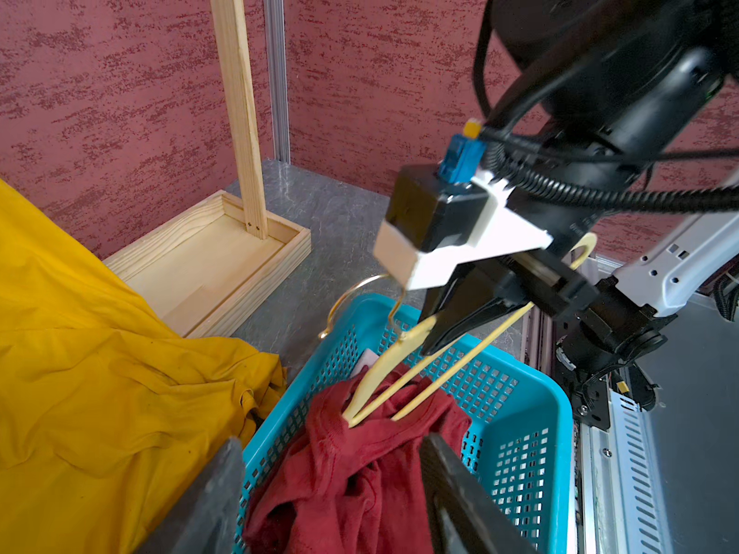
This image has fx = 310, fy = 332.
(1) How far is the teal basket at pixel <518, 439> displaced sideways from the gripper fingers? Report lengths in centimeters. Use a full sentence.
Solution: The left/right gap between the gripper fingers and the teal basket at pixel <518, 439> measures 21.6 centimeters right.
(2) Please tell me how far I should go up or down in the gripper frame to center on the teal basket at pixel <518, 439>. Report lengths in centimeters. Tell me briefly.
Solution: You'd move 23.5 centimeters down.
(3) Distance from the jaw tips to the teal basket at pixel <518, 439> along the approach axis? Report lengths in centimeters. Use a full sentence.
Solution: Ignoring sideways offset, the teal basket at pixel <518, 439> is ahead of the fingertips along the gripper's pointing direction by 17.9 centimeters.
